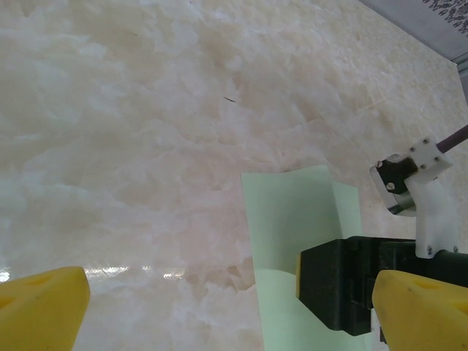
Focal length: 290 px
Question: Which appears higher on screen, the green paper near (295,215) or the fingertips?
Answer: In the photo, the green paper near (295,215) appears higher than the fingertips.

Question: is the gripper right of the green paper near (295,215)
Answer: no

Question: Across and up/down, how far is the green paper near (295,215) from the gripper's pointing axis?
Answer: Move 6.3 cm right and 8.7 cm down.

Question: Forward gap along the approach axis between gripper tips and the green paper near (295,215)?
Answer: 17.2 cm in the pointing direction.

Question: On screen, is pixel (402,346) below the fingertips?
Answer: Yes.

